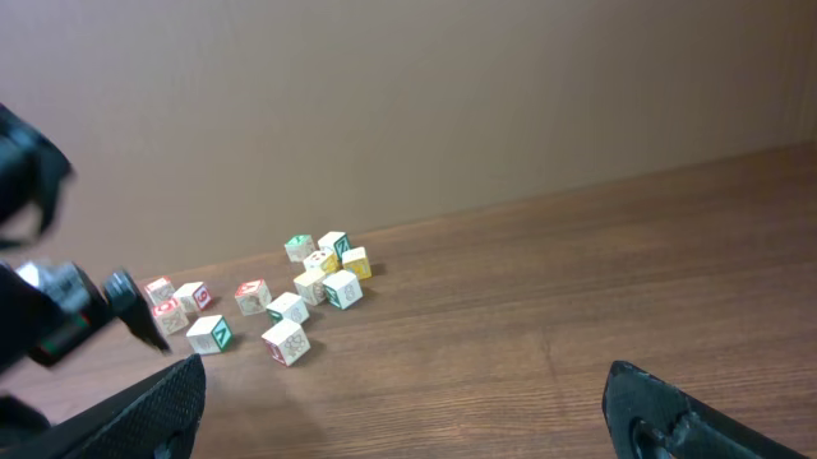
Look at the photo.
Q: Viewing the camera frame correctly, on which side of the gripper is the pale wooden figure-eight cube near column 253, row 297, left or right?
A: left
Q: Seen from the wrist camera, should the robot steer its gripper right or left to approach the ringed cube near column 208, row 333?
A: left
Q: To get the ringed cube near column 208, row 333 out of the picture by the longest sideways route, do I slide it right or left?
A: right
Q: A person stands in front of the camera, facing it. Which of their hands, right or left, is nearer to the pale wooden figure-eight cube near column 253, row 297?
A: right
